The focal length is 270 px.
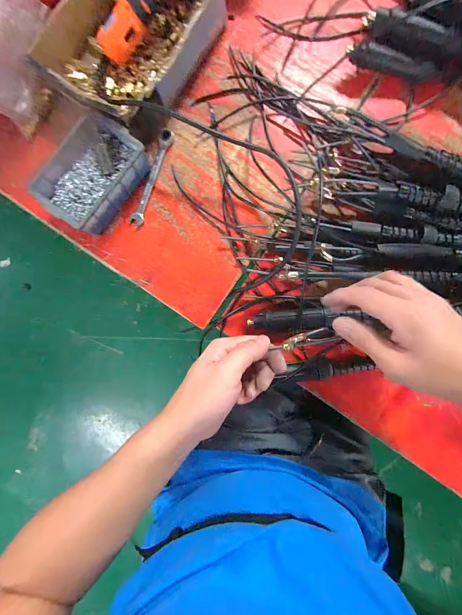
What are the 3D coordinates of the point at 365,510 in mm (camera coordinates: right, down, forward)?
(202, 306, 410)

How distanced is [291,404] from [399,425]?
5.73 inches

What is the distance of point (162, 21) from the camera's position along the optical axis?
1.391ft

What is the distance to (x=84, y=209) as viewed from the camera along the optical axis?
391 millimetres

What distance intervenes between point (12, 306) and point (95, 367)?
55.1 cm

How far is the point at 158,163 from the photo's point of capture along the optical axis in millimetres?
411

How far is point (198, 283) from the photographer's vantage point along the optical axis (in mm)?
400

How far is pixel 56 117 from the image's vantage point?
46.1cm

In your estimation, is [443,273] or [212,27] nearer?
[443,273]

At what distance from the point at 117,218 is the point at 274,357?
311 mm

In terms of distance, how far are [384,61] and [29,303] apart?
1.542m

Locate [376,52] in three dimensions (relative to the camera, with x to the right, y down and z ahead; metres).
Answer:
(0.203, -0.354, 0.379)

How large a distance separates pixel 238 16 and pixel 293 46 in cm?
9.9

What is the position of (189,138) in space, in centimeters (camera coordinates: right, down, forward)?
(-6.3, -25.7, 41.4)

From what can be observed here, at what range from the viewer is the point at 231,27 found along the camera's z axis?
0.420m

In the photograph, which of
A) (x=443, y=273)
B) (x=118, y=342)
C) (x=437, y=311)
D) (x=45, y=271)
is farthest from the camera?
(x=45, y=271)

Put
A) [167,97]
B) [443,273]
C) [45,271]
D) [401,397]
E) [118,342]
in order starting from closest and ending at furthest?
[443,273], [401,397], [167,97], [118,342], [45,271]

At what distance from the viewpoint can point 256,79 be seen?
0.412m

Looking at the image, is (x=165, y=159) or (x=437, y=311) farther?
(x=165, y=159)

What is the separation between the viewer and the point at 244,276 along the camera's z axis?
15.65 inches

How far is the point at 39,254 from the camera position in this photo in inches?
50.65

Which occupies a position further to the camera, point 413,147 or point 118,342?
point 118,342

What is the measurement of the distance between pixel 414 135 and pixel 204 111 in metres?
0.311
